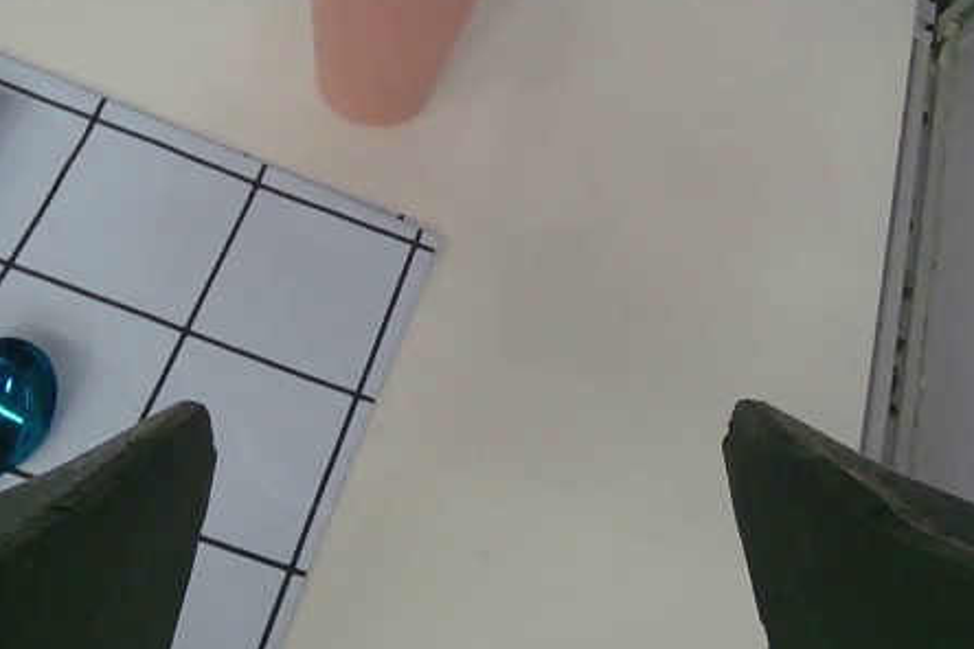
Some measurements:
fingertip plane to the spoon: 4.1 inches
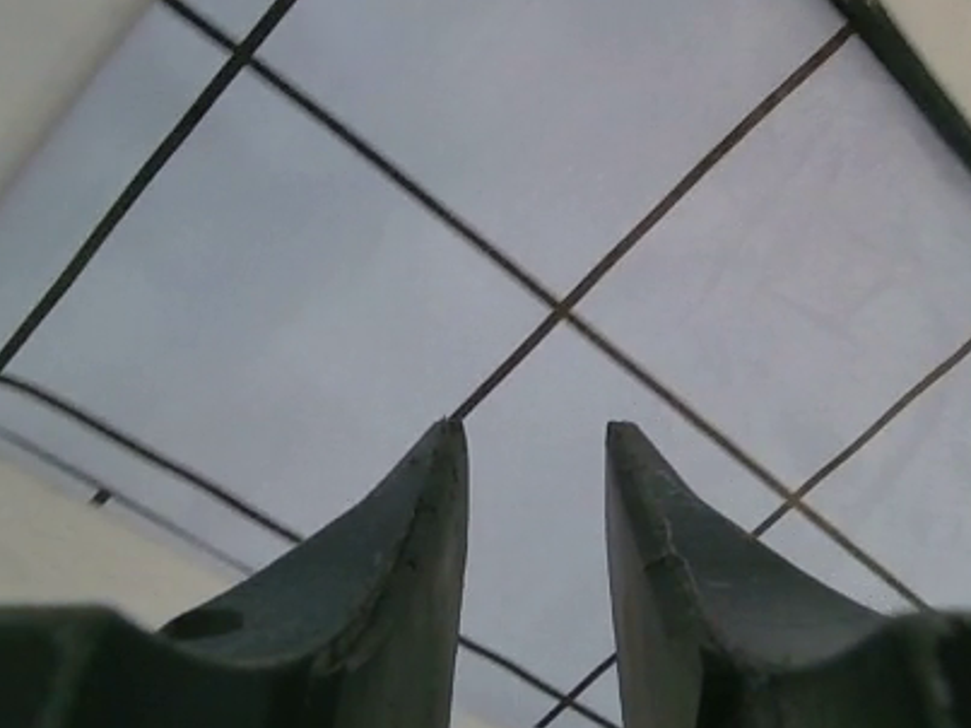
fingertip plane to the cloth at (565, 63): 2.9 inches
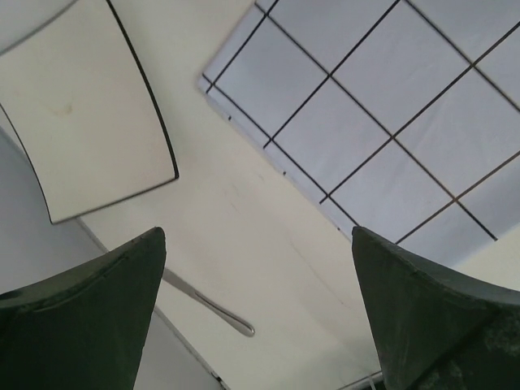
fingertip plane to the metal utensil handle: 2.7 inches
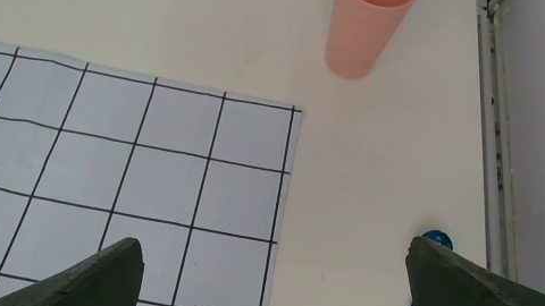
fingertip plane to the pink cup at (371, 13): 13.5 inches
